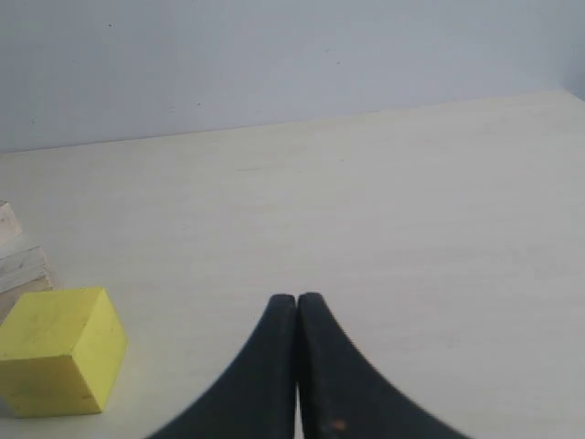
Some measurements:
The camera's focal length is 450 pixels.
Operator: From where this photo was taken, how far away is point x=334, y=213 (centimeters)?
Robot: 46.5cm
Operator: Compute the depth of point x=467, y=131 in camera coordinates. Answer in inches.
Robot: 23.5in
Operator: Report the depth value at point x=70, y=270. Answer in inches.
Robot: 16.9in
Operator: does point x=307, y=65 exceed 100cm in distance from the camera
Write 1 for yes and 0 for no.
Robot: 0
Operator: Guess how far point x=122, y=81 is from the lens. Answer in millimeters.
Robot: 636mm
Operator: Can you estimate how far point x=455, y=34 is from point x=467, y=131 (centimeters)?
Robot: 14.1cm
